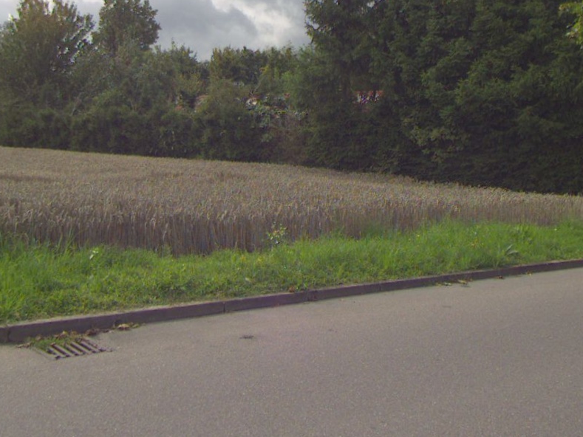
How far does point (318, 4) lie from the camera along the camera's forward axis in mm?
25188

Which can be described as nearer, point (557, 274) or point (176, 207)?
point (176, 207)

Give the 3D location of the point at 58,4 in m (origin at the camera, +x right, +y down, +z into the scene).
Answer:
(-15.24, -13.39, 45.20)

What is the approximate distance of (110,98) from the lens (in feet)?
120

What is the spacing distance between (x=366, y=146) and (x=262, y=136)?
513 centimetres

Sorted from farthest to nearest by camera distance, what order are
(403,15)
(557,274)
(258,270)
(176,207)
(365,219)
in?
(403,15) > (365,219) > (557,274) > (176,207) > (258,270)

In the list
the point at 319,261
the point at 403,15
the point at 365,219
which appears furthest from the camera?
the point at 403,15

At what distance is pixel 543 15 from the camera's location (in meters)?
21.5

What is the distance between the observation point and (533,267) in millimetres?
9590

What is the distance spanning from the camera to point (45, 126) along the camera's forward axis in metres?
38.9

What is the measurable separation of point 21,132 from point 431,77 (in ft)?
87.6

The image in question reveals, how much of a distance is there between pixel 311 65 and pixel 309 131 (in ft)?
7.81

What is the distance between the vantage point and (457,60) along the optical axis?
76.2 ft

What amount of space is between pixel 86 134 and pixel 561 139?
23.5 meters

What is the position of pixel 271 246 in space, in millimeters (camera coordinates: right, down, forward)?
(-242, 296, 8423)

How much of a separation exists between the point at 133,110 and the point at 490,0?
17.8 metres

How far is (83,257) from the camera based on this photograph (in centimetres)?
703

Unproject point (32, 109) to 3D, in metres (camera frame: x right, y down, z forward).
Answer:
(-14.96, -5.98, 40.12)

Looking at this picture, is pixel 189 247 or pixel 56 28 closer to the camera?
pixel 189 247

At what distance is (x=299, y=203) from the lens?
394 inches

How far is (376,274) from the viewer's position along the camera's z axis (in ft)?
26.5

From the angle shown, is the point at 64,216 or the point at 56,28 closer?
the point at 64,216

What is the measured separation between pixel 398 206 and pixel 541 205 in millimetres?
3847
